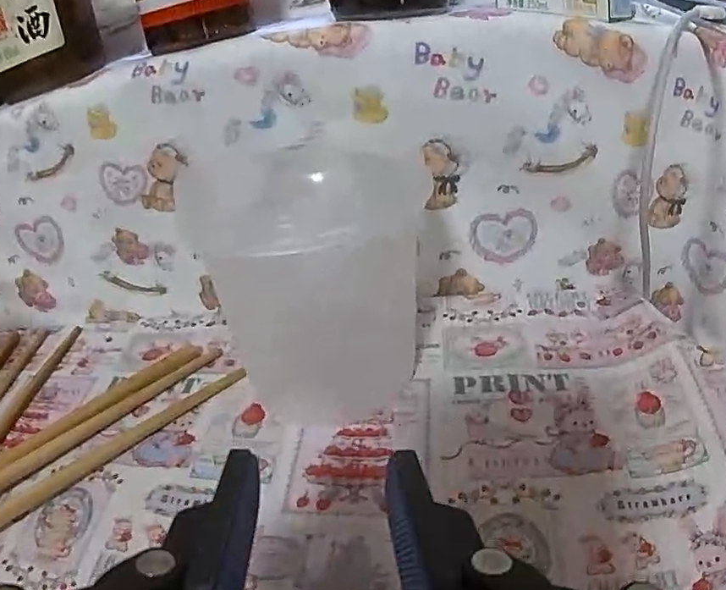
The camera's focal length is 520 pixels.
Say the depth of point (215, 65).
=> Roughly 211 millimetres from the viewpoint.
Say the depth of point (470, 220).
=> Roughly 255 millimetres from the viewpoint.
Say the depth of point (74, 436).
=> Roughly 207 millimetres from the viewpoint.
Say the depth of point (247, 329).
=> Roughly 187 millimetres from the viewpoint.
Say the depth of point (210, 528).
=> Roughly 82 millimetres from the viewpoint.
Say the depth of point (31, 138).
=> Roughly 226 millimetres from the viewpoint.
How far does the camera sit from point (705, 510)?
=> Roughly 147 millimetres from the viewpoint.
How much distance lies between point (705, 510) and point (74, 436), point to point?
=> Looks like 267 millimetres.
